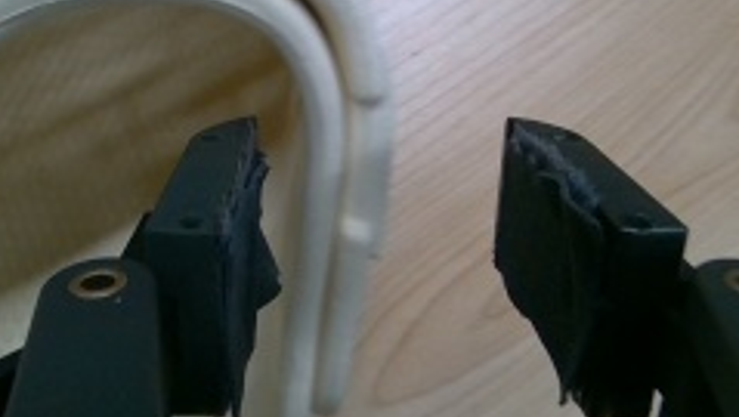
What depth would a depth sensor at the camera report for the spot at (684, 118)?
approximately 219 millimeters

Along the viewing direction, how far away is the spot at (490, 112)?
approximately 203 millimeters

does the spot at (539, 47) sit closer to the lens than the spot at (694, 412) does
no

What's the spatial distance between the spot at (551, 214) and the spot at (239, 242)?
approximately 41 millimeters

